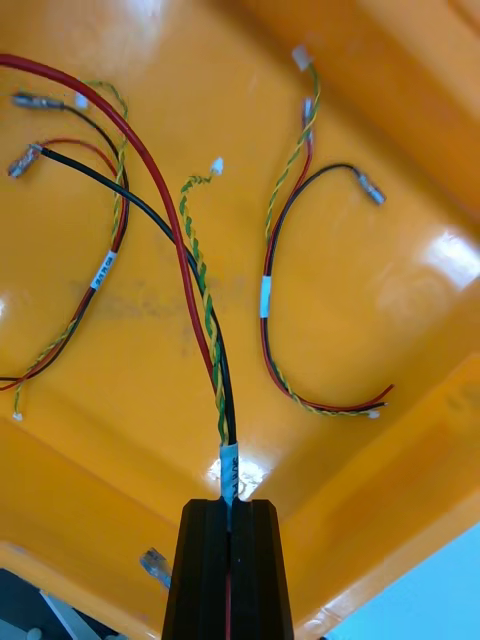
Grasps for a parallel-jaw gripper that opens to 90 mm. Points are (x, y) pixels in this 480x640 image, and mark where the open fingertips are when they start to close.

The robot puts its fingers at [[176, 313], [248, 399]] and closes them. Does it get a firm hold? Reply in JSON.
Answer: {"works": true}

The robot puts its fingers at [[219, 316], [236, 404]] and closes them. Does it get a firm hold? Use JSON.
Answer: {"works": true}

